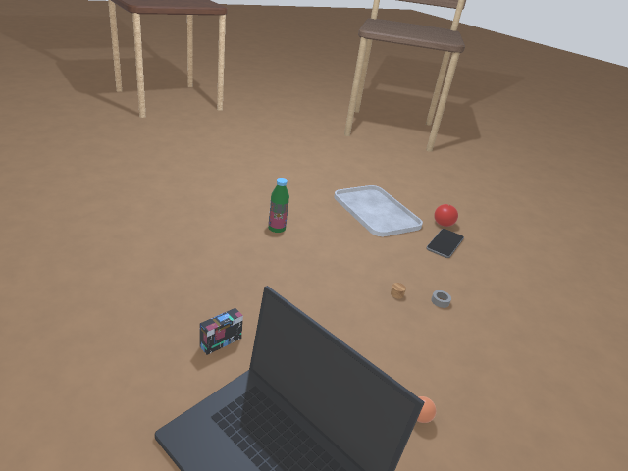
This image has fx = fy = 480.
Q: Please report the distance between the lens and the box seen at (221, 331).
A: Around 3.3 feet
Q: How far is the tray seen at (378, 211) from where the picture was taken?
A: Around 5.5 feet
Q: What's the depth of the phone seen at (444, 243) in this frame?
A: Around 5.0 feet
